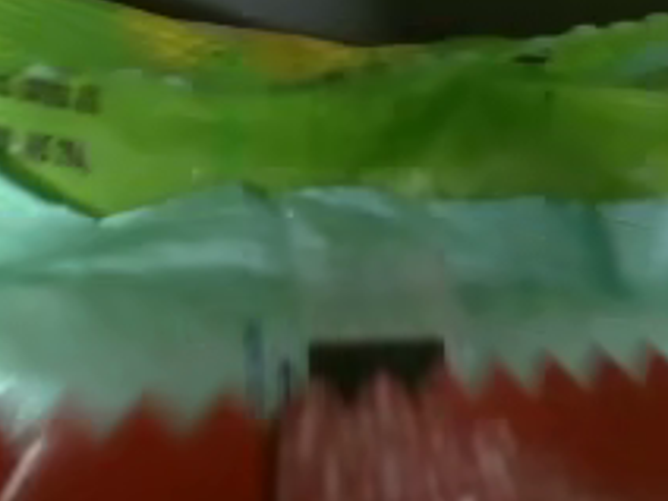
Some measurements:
What depth would a depth sensor at the camera report for the point at (196, 36) in centimetres? A rough figure will do. Spell it out. Answer: Nine centimetres
distance camera the point at (244, 193)
Use centimetres. A rough figure will do. Spell it out. Answer: Nine centimetres
Which is the more faraway one, the point at (11, 392) or the point at (452, 155)? Answer: The point at (452, 155)
Tell me the distance between the camera and the point at (275, 149). Use centimetres. A rough figure will do. Spell it out. Answer: Nine centimetres
